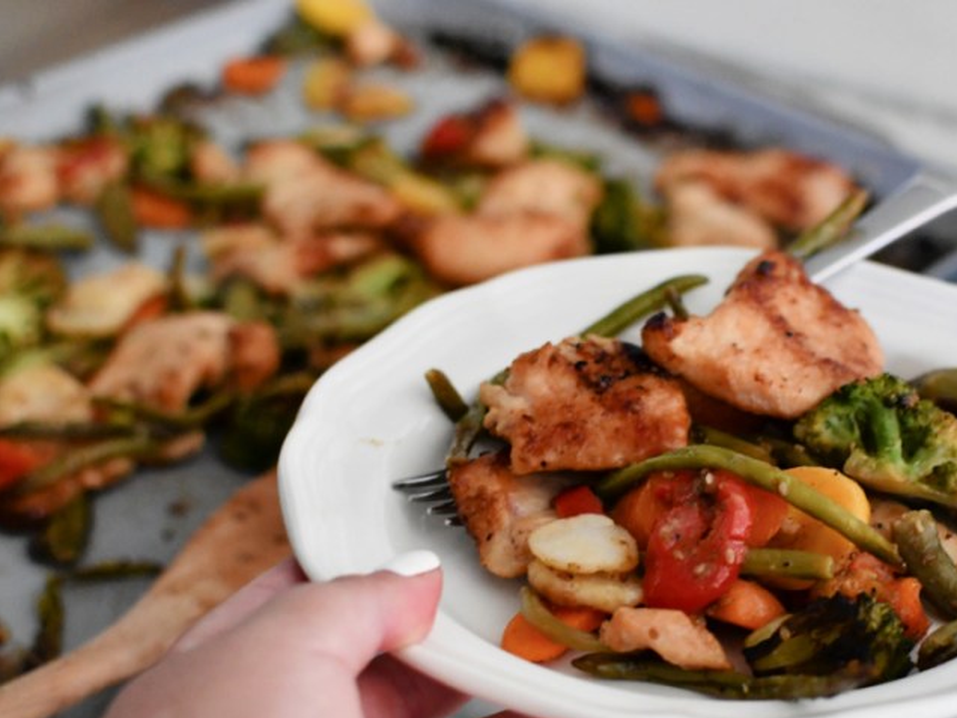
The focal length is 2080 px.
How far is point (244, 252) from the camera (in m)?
0.767
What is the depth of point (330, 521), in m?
0.528
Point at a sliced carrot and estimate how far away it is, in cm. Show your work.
Pixel: (540, 641)
Opposite edges: (501, 648), (604, 613)
Apparent span = √((604 - 501)² + (648 - 613)²) = 109 px
Real span ≈ 2.6 cm
Distance from the camera = focal length × real span / apparent span = 2080 × 2.6 / 109 = 49.6 cm
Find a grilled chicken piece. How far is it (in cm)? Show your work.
Pixel: (768, 340)
Opposite edges: (641, 340), (876, 340)
Apparent span = 876 - 641 = 235 px
Real span ≈ 6.3 cm
Distance from the camera = focal length × real span / apparent span = 2080 × 6.3 / 235 = 55.8 cm
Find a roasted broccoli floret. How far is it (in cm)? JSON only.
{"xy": [896, 443], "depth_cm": 54.3}
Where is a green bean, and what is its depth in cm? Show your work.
Pixel: (763, 482)
Opposite edges: (613, 473), (896, 547)
Apparent span = √((896 - 613)² + (547 - 473)²) = 293 px
Real span ≈ 7.4 cm
Distance from the camera = focal length × real span / apparent span = 2080 × 7.4 / 293 = 52.5 cm
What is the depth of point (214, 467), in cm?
67.8
